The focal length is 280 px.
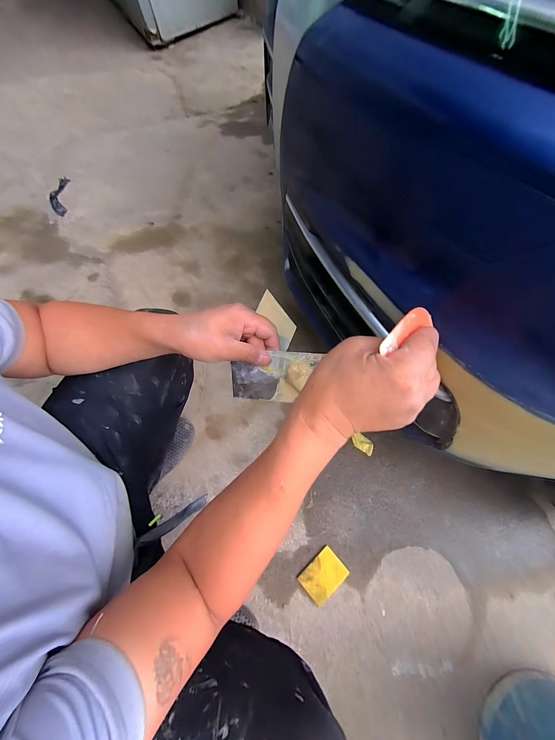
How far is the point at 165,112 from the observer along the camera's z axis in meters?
1.42

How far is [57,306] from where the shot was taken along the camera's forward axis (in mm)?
395

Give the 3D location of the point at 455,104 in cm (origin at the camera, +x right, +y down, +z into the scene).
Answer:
(11.9, -17.7, 18.8)

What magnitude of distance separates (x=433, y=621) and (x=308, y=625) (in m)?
0.28

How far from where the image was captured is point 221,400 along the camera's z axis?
0.83m

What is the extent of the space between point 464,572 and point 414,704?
0.28 metres

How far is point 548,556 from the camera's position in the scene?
67.0cm

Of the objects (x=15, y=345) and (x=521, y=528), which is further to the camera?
(x=521, y=528)

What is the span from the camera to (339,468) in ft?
2.46

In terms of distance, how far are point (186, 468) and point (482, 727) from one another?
0.81 m

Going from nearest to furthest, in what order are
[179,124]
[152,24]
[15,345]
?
[15,345] < [179,124] < [152,24]

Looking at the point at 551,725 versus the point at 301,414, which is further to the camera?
the point at 551,725

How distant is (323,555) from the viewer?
0.66 meters

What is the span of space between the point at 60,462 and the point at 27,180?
1362 millimetres

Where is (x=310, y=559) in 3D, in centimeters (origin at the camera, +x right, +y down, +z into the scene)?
(7.7, 44.8, 66.6)

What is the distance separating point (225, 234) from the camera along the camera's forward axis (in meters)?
1.05

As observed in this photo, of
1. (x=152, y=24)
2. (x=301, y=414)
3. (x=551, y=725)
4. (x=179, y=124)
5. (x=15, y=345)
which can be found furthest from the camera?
(x=152, y=24)

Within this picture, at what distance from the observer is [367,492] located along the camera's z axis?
725 millimetres

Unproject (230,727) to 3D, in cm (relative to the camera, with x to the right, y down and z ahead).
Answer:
(-4.6, 35.0, 27.5)

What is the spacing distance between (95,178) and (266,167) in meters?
0.68

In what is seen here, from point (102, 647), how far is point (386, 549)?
2.135ft

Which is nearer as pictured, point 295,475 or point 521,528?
point 295,475

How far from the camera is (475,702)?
1.916ft
